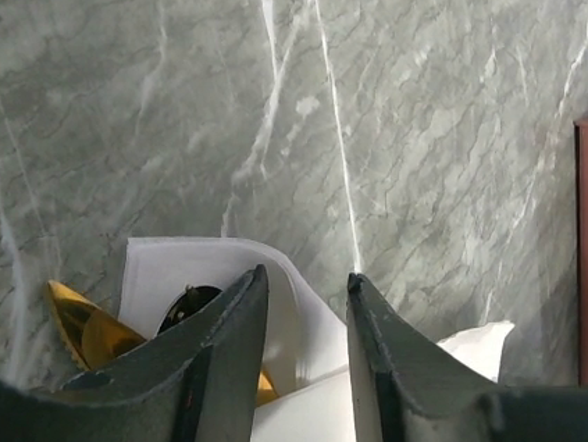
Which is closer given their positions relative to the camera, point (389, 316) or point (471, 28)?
point (389, 316)

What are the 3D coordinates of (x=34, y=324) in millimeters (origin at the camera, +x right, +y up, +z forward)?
(-55, -22, 118)

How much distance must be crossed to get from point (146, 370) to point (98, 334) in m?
0.044

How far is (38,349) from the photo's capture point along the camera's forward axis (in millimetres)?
119

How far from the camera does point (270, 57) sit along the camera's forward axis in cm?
15.2

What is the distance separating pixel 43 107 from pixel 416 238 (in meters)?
0.134

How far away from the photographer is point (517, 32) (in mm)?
238

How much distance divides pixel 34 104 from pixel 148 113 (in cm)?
2.5

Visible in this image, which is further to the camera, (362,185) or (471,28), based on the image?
(471,28)

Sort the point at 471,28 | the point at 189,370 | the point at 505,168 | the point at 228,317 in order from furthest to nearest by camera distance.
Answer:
1. the point at 505,168
2. the point at 471,28
3. the point at 228,317
4. the point at 189,370

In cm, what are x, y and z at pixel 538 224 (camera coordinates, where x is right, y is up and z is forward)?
(12.4, -0.2, 26.8)

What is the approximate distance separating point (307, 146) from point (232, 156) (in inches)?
1.06

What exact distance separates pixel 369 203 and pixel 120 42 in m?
0.094

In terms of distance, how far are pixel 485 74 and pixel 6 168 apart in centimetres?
18.5

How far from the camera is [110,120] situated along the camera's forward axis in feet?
0.409

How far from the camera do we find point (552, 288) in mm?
284

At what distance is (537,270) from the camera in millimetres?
271

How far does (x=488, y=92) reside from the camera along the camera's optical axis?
0.741 ft

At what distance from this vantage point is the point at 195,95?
13.8 centimetres

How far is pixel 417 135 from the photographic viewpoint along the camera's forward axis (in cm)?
19.7

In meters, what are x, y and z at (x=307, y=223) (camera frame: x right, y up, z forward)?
(0.004, -0.001, 0.166)

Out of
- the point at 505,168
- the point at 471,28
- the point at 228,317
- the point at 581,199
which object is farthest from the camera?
the point at 581,199

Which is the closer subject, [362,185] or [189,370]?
[189,370]
